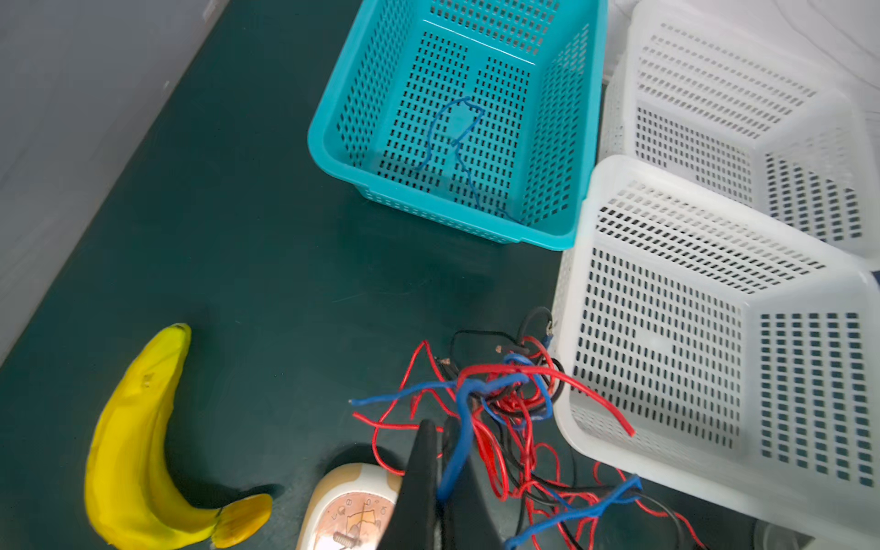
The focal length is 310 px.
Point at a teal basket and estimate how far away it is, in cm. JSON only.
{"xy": [508, 54], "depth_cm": 46.2}
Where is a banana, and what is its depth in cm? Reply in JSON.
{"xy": [139, 510], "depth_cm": 21.9}
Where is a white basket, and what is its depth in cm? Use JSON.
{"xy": [716, 323], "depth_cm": 40.2}
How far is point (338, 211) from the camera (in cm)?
36.0
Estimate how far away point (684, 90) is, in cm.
46.7
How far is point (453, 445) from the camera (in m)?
0.081
